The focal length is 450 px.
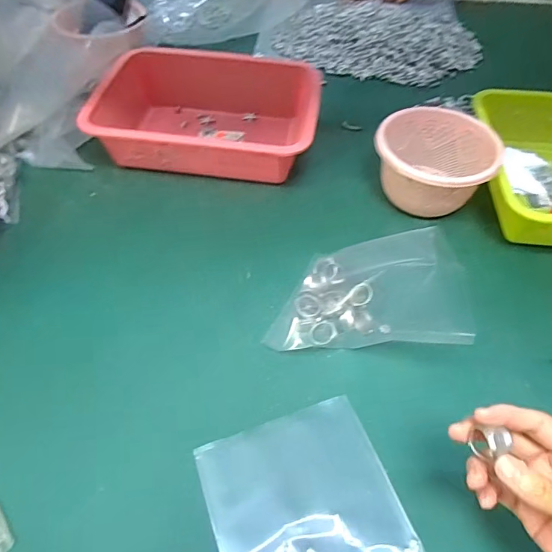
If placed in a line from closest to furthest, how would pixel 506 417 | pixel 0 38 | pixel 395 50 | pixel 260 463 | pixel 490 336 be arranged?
pixel 506 417, pixel 260 463, pixel 490 336, pixel 0 38, pixel 395 50

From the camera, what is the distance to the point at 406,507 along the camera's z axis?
0.386m

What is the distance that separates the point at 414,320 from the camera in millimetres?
487

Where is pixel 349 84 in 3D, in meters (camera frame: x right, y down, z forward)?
(0.132, -0.346, 0.811)

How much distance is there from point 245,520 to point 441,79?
2.641 ft

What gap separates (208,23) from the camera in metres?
0.925

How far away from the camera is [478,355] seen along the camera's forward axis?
463mm

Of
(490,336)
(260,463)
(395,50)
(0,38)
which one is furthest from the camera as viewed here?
(395,50)

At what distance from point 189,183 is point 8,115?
27.9cm

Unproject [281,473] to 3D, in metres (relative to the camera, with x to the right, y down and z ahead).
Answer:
(0.004, 0.172, 0.390)

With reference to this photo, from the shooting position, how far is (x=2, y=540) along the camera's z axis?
0.354 meters

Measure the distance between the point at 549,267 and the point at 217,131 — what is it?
49.4 centimetres

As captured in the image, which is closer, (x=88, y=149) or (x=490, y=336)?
(x=490, y=336)

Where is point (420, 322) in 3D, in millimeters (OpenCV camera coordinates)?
(157, 50, 486)

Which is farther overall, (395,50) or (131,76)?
(395,50)

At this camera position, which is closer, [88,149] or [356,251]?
[356,251]

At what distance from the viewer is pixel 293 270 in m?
0.532

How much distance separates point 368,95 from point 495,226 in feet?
1.149

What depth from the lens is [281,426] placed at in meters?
0.418

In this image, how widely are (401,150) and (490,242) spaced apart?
6.72 inches

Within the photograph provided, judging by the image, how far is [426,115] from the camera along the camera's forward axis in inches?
23.54

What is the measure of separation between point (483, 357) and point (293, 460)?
0.732 ft

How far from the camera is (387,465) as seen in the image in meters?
0.409
